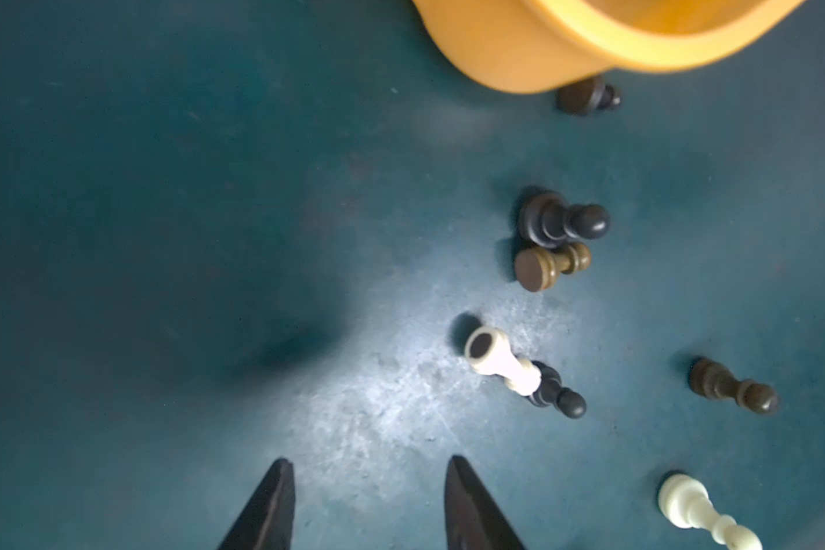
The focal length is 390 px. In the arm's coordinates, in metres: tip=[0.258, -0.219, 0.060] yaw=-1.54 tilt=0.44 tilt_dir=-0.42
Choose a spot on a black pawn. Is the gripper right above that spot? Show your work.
Black pawn: pixel (553, 394)
Spot straight below the gripper: (341, 404)
Error right in the picture ≈ 0.079 m
Error up in the picture ≈ 0.002 m
Picture right, in the arm's axes = (cos(yaw), sin(yaw)) = (cos(-1.54), sin(-1.54)) = (0.031, -1.000)
Picture up, in the arm's axes = (-sin(yaw), cos(yaw)) = (1.000, 0.031)
Move = error right × picture right + error up × picture up = 0.079 × (0.031, -1.000) + 0.002 × (1.000, 0.031) = (0.004, -0.079) m
Target = tip + move = (0.258, -0.219) + (0.004, -0.079) = (0.262, -0.298) m
Length of the move = √(0.004² + (-0.079)²) = 0.079 m
Lined up (within 0.02 m)? 0.079 ≥ 0.02, so no
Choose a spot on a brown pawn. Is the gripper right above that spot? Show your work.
Brown pawn: pixel (715, 384)
Spot straight below the gripper: (341, 404)
Error right in the picture ≈ 0.158 m
Error up in the picture ≈ -0.001 m
Picture right, in the arm's axes = (cos(yaw), sin(yaw)) = (cos(-1.54), sin(-1.54)) = (0.031, -1.000)
Picture up, in the arm's axes = (-sin(yaw), cos(yaw)) = (1.000, 0.031)
Move = error right × picture right + error up × picture up = 0.158 × (0.031, -1.000) + (-0.001) × (1.000, 0.031) = (0.004, -0.158) m
Target = tip + move = (0.258, -0.219) + (0.004, -0.158) = (0.262, -0.377) m
Length of the move = √(0.004² + (-0.158)²) = 0.158 m
Lined up (within 0.02 m)? 0.158 ≥ 0.02, so no
